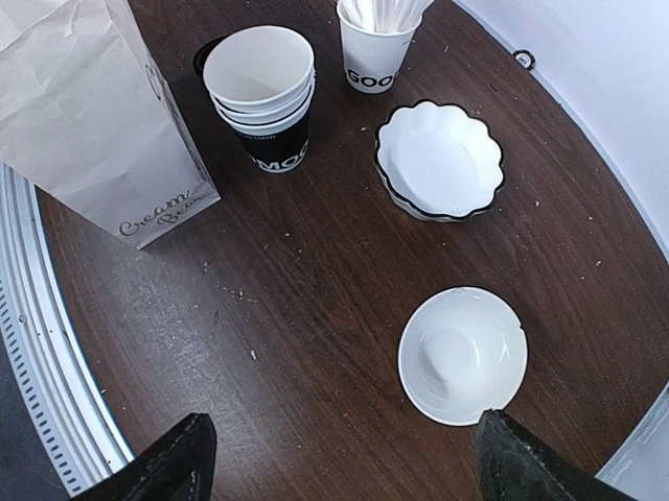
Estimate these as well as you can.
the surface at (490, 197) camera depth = 33.0 cm
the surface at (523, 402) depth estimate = 31.8 cm
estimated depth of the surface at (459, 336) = 32.1 cm
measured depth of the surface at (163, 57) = 42.4 cm
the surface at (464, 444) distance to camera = 30.7 cm
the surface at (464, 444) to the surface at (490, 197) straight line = 25.2 cm
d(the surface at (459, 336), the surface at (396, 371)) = 6.9 cm
